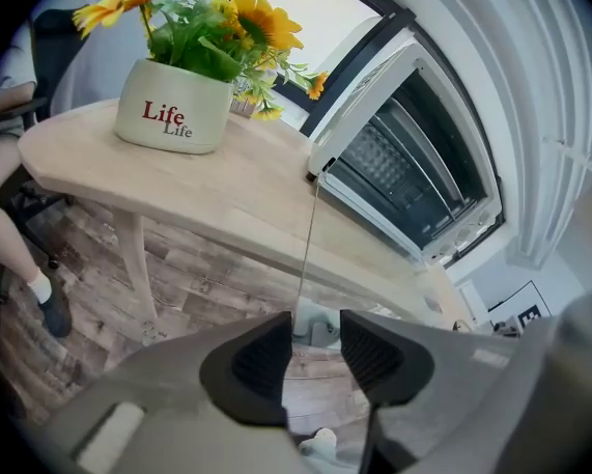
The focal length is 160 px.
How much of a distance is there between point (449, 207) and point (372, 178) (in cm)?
23.0

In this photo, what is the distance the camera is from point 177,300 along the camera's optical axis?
0.577 m

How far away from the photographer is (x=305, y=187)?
237mm

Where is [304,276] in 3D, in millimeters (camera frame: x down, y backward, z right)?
(35, -137, 7)

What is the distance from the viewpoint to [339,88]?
0.635 meters

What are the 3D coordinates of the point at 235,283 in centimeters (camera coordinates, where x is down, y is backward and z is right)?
(24.2, -77.7, -31.3)

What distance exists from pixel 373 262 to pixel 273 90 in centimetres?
106.6

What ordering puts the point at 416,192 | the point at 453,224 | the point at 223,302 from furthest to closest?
1. the point at 223,302
2. the point at 416,192
3. the point at 453,224

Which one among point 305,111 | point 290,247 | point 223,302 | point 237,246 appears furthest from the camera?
point 305,111

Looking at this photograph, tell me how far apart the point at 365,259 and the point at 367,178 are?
0.324m

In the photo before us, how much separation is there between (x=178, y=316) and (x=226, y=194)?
701mm

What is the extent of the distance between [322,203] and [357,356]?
0.652 ft

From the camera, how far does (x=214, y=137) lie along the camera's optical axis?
141 mm

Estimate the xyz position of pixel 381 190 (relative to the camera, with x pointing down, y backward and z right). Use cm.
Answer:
(-14.7, -43.5, 26.6)

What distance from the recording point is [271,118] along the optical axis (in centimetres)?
14.4

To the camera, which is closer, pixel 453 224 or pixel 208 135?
pixel 208 135

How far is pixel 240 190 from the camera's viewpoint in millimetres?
145

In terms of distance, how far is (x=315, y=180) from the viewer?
0.265 m

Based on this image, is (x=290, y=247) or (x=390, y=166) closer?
(x=290, y=247)

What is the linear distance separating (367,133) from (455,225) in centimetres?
32.9

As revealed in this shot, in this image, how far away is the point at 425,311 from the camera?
0.677 feet

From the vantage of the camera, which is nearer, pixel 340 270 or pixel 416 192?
pixel 340 270

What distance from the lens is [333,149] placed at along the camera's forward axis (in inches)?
8.04
